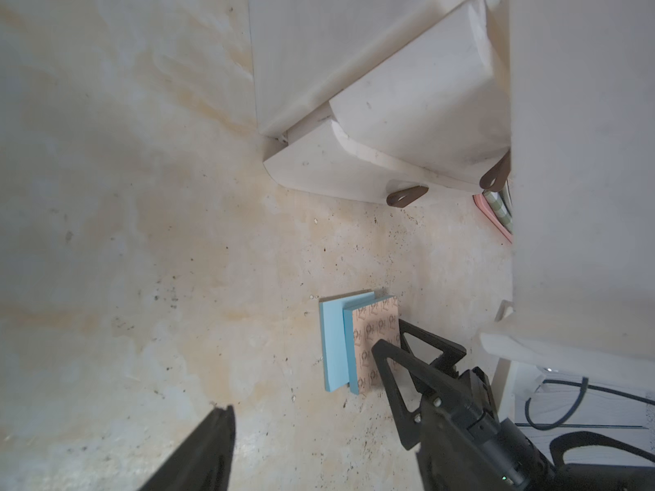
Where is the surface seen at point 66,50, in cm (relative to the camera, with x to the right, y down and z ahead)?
(-13.3, -9.2, 13.9)

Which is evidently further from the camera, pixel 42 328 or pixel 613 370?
pixel 42 328

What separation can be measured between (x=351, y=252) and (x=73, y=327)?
8.44 inches

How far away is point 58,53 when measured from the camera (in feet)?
0.450

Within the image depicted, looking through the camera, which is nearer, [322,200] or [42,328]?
[42,328]

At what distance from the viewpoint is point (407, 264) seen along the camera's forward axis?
35.4 centimetres

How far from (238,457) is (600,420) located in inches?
30.60

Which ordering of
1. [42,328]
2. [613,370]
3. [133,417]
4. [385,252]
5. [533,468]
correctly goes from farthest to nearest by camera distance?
1. [385,252]
2. [533,468]
3. [133,417]
4. [42,328]
5. [613,370]

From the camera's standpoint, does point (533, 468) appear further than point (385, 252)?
No

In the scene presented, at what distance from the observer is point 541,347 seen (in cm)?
10.4

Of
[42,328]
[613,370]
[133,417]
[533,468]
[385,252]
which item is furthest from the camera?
[385,252]

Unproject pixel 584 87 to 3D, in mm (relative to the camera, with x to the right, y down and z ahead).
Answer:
(89, -52, 102)

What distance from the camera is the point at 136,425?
0.143 meters

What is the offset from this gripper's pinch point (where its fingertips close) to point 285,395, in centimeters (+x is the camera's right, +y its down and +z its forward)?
(-3.0, 5.6, 11.9)

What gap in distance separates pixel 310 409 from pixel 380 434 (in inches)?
4.48

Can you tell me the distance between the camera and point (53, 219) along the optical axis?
129 millimetres

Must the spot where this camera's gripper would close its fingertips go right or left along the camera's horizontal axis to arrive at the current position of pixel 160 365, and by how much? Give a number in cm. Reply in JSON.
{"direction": "left", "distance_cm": 9.4}

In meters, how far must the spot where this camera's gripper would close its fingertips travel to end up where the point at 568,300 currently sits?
0.100

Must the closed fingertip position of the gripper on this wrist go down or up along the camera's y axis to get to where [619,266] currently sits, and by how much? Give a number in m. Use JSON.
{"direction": "up", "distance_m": 0.049}

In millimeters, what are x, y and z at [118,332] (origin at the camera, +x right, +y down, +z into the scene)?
(-113, 44, 142)

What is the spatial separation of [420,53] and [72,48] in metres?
0.173

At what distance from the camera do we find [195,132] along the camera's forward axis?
18.1cm

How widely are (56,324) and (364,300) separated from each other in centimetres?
23.2

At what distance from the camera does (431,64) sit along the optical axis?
12.8 cm

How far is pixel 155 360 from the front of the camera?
152mm

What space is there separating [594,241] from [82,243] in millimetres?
221

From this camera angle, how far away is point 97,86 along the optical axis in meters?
0.147
